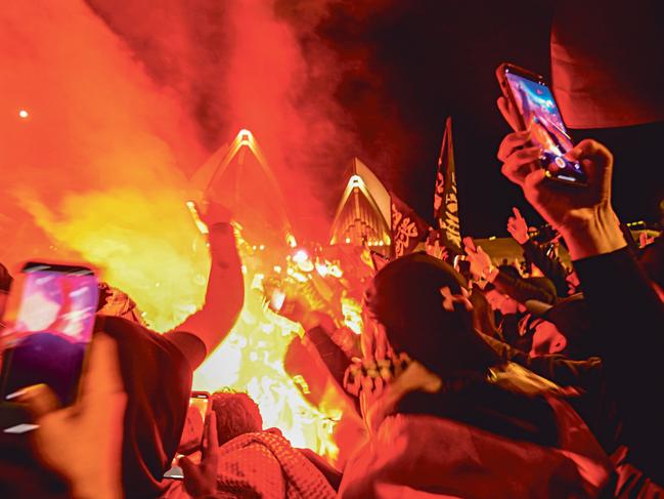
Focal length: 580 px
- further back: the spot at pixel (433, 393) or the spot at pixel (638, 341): The spot at pixel (433, 393)
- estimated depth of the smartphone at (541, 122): 23.7 inches
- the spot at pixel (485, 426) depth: 22.9 inches
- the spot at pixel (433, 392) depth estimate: 23.8 inches
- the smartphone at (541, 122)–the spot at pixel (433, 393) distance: 12.0 inches
